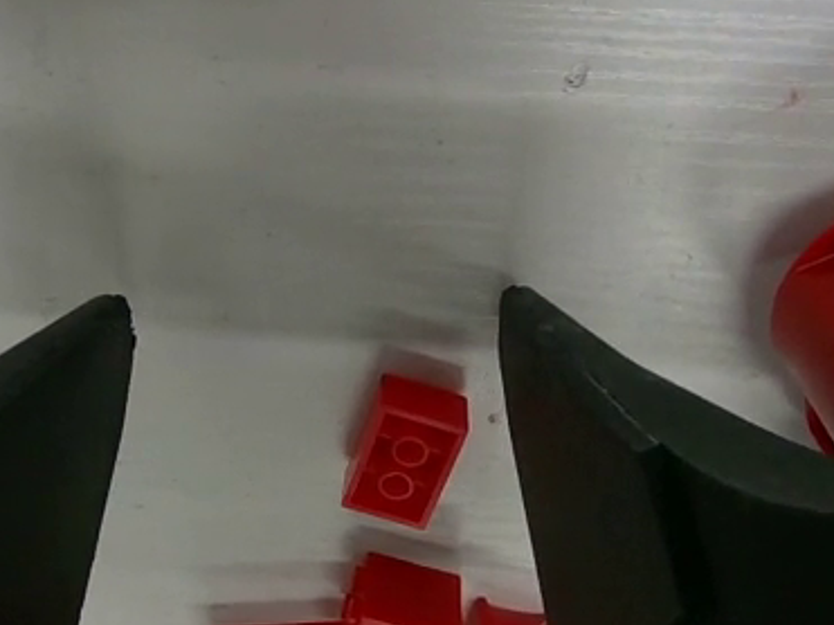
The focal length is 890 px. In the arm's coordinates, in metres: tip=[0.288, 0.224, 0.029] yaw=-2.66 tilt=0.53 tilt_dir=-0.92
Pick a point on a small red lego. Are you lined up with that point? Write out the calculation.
Small red lego: pixel (410, 448)
Where the gripper would land: (318, 297)
Error right in the image ≈ 0.016 m
Error up in the image ≈ -0.026 m
Image right, in the arm's axes = (cos(yaw), sin(yaw)) = (cos(-2.66), sin(-2.66)) = (-0.886, -0.463)
Image up, in the arm's axes = (-sin(yaw), cos(yaw)) = (0.463, -0.886)
Move = error right * image right + error up * image up = 0.016 * (-0.886, -0.463) + (-0.026) * (0.463, -0.886) = (-0.026, 0.016) m
New position = tip + move = (0.288, 0.224) + (-0.026, 0.016) = (0.262, 0.240) m
Distance to move = sqrt((-0.026)^2 + 0.016^2) = 0.031 m
Lined up (within 0.02 m)? 0.031 >= 0.02, so no
